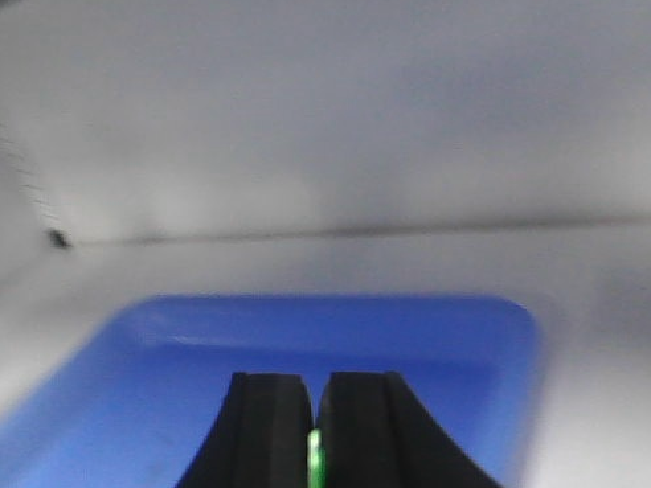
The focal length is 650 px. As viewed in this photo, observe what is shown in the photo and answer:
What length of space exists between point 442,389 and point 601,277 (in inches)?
5.20

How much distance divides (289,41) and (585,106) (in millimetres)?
221

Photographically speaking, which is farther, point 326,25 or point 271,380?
point 326,25

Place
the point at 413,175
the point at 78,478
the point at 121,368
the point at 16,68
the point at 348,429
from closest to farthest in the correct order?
the point at 348,429 → the point at 78,478 → the point at 121,368 → the point at 413,175 → the point at 16,68

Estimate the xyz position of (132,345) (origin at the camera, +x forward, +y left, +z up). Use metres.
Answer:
(0.492, 0.144, -0.077)

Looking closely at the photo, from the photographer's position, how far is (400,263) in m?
0.501

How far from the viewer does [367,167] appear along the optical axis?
1.762 feet

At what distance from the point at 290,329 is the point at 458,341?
0.117 meters

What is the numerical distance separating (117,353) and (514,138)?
0.324 metres

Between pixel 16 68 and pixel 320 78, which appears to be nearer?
pixel 320 78

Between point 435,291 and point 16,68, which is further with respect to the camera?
point 16,68

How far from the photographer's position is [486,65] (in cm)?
44.8

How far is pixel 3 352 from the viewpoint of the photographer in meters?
0.582

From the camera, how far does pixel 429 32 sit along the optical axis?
1.489 ft

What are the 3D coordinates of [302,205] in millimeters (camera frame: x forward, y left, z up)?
(591, 21, 34)

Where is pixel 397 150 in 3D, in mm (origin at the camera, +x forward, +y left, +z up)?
(515, -56, 73)

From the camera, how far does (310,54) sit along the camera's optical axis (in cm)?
50.6

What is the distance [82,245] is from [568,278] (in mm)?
554

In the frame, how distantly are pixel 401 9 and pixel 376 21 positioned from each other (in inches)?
0.83

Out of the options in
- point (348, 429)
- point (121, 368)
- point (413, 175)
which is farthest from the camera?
point (413, 175)

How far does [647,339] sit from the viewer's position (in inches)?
13.88

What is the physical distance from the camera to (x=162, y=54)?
573 mm

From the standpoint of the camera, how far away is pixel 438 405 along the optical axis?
34.9 centimetres
